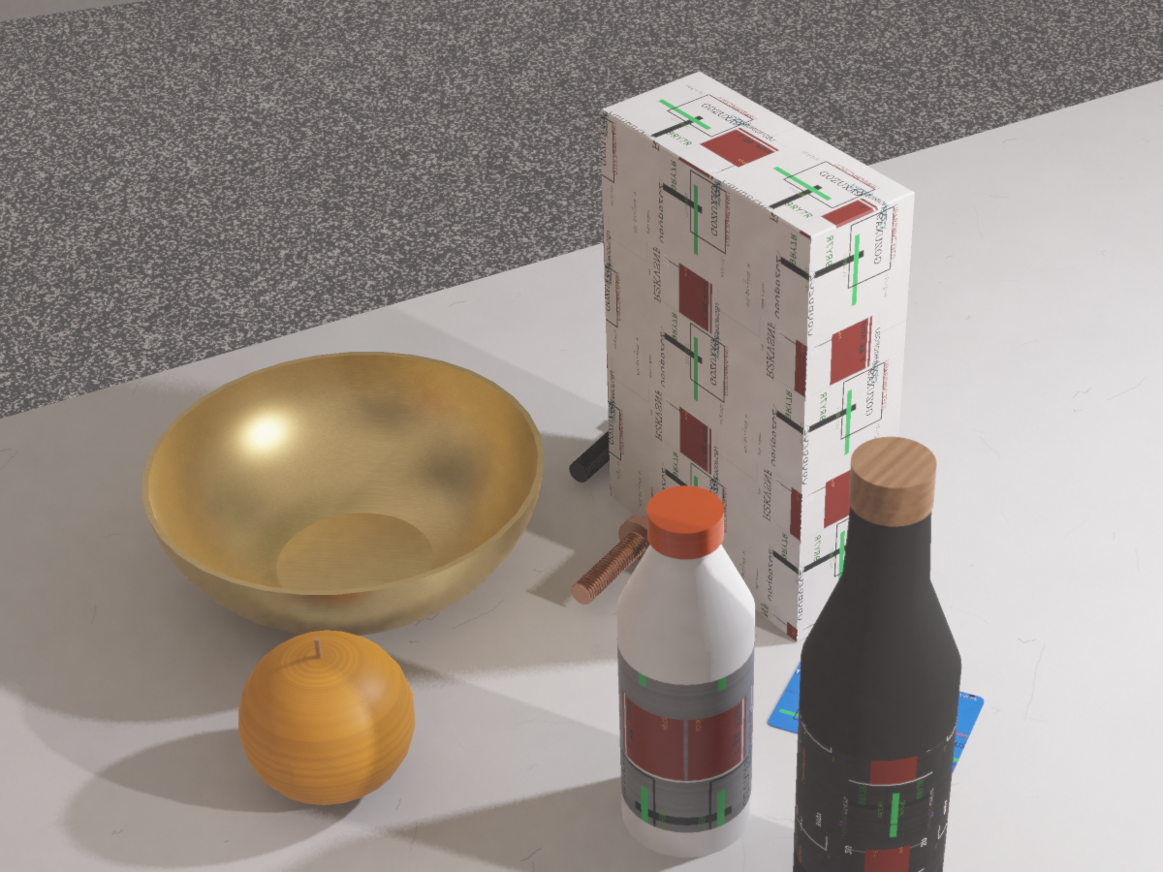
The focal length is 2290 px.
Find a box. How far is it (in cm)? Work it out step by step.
Pixel: (749, 326)
Endpoints: (755, 103), (770, 620)
Size in pixels = sqrt((770 - 755)^2 + (620 - 103)^2) = 517 px
True size: about 24.3 cm
Distance from the camera = focal length * true size / size in pixels = 2290 * 24.3 / 517 = 107.6 cm
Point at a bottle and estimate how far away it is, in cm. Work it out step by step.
Pixel: (879, 684)
Endpoints: (800, 652), (960, 659)
Size in pixels = sqrt((960 - 800)^2 + (659 - 652)^2) = 160 px
True size: about 5.9 cm
Distance from the camera = focal length * true size / size in pixels = 2290 * 5.9 / 160 = 84.4 cm
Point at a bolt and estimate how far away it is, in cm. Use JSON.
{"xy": [613, 560], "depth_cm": 109.9}
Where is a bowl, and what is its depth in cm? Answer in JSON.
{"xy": [345, 489], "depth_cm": 116.4}
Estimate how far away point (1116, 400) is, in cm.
121.9
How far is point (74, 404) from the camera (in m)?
1.245
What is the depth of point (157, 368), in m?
2.458
